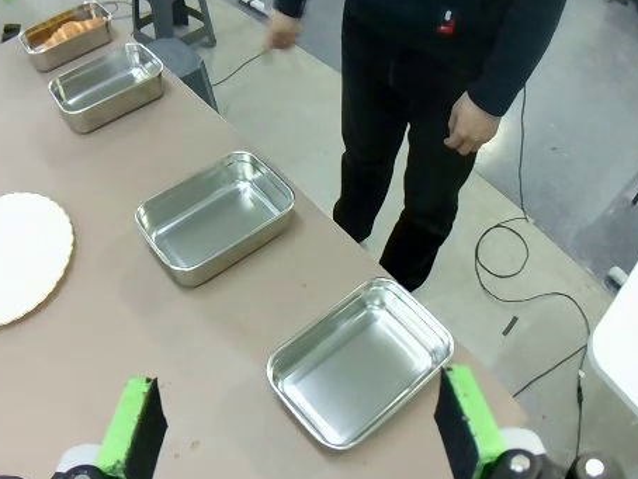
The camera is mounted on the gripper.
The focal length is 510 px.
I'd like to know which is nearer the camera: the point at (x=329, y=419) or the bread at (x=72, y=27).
The point at (x=329, y=419).

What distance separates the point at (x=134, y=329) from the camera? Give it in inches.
It's 22.6 inches away.

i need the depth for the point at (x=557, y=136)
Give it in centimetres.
About 217.9 centimetres.

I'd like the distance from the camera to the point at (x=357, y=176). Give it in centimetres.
About 126.1 centimetres.

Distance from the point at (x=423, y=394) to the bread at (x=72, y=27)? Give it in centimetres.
Close to 97.1 centimetres.

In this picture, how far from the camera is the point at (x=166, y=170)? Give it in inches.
28.5 inches, roughly.

